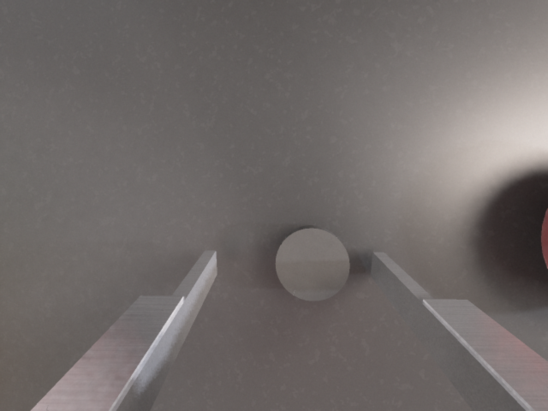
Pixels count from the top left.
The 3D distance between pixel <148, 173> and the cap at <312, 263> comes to 11.8 centimeters.
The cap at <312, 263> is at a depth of 12.5 centimeters.
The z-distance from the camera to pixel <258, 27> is 14.0 centimeters.
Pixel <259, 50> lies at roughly 14.0 centimeters from the camera.
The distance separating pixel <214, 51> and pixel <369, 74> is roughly 9.4 centimeters.
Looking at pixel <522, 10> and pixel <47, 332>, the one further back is pixel <47, 332>.
